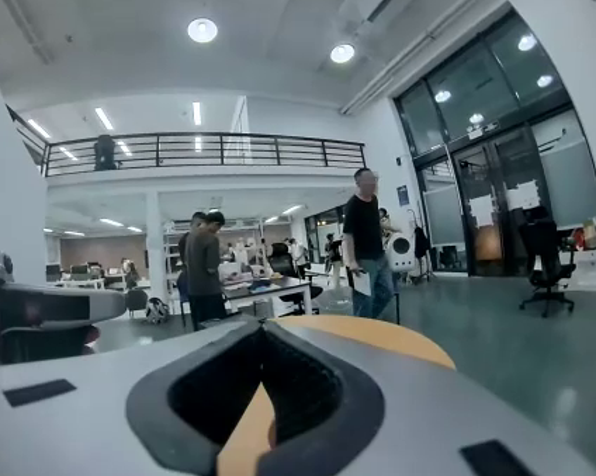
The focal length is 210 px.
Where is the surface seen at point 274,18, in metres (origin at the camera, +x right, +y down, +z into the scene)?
(-0.293, -4.120, 2.803)

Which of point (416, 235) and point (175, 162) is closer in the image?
point (175, 162)

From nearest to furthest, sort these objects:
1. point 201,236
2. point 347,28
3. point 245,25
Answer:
point 201,236 → point 245,25 → point 347,28

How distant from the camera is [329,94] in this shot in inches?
183.79

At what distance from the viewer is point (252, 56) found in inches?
141.45

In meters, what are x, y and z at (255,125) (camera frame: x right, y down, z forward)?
(-0.879, -2.411, 4.097)

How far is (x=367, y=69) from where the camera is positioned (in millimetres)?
4113

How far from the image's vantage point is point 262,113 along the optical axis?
417.7cm

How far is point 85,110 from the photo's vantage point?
3.074 meters

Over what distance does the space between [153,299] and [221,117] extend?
15.622 ft

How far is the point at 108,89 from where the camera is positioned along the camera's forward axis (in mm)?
2694

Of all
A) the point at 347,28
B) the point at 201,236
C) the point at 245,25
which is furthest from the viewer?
the point at 347,28

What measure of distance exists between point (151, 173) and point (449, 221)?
222.48 inches

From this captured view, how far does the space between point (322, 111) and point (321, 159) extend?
1413mm

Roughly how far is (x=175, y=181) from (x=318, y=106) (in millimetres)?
3912

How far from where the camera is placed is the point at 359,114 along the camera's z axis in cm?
503.1

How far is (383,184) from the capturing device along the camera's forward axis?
4.888 m

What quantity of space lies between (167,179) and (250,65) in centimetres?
316.0

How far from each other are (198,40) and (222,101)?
207.7cm

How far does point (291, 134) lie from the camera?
14.468 ft

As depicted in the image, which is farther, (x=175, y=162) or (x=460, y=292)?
(x=175, y=162)

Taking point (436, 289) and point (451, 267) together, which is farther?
point (451, 267)

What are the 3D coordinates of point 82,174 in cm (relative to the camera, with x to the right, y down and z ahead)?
(-363.0, -100.6, 241.1)
